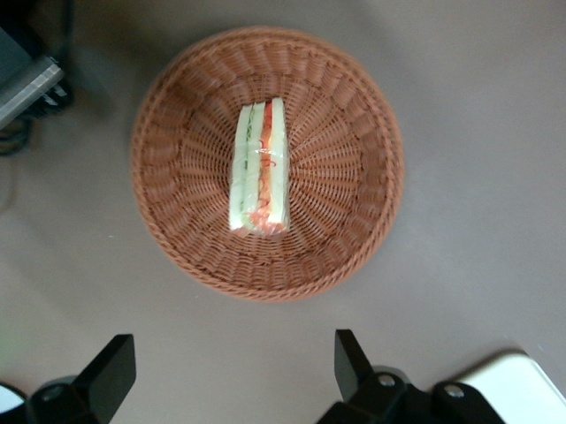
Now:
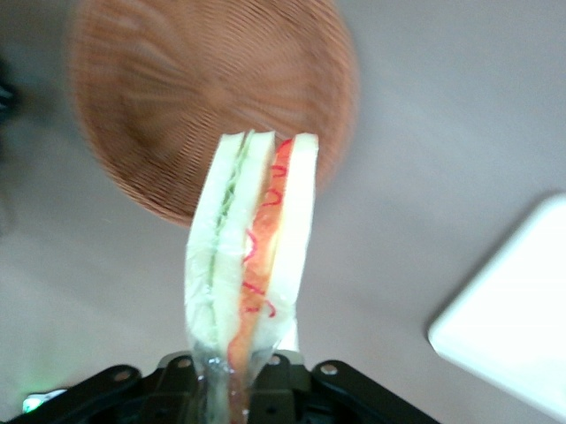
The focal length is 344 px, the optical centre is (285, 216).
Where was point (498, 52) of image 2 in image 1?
[509, 225]
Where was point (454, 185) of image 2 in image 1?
[436, 315]
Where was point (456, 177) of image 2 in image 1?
[441, 309]
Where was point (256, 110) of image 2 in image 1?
[297, 197]
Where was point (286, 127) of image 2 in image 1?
[316, 221]
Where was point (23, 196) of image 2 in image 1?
[32, 183]
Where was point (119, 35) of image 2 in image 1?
[200, 89]
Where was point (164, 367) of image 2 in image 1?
on the gripper
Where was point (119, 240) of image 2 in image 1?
[114, 258]
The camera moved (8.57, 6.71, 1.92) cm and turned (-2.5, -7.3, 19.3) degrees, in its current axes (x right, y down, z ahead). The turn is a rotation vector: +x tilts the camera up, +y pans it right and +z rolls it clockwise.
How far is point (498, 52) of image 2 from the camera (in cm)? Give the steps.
Same point in image 1: (509, 225)
Lens distortion: small
Without the rotation = (509, 225) rotated by (2.5, 7.3, -19.3) degrees = (564, 120)
Disparity in y = 120 − 52 = 68 px
Pixels from centre = 120 − 216 = -96 px
Depth = (focal length × move down − pixels from centre × move ahead) ÷ disparity = (344 × 6.71 − (-96) × 1.92) ÷ 68 = (2308.24 − (-184.32)) ÷ 68 = 2492.56 ÷ 68 = 36.7 cm
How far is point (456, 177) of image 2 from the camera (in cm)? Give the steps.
Same point in image 1: (441, 309)
Lens distortion: small
Without the rotation = (441, 309) rotated by (2.5, 7.3, -19.3) degrees = (517, 232)
Disparity in x = 517 − 456 = 61 px
Pixels from centre = 517 − 285 = 232 px
Depth = (focal length × move right − pixels from centre × move ahead) ÷ disparity = (344 × 8.57 − 232 × 1.92) ÷ 61 = (2948.08 − 445.44) ÷ 61 = 2502.64 ÷ 61 = 41.0 cm
